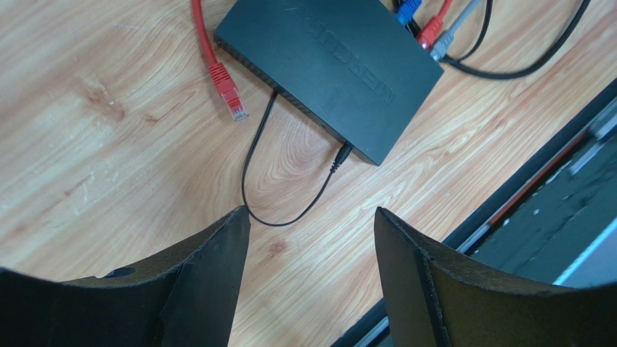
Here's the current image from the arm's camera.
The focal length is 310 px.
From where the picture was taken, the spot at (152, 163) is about 231 mm away.
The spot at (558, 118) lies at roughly 346 mm from the camera.
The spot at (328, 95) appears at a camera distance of 235 mm.
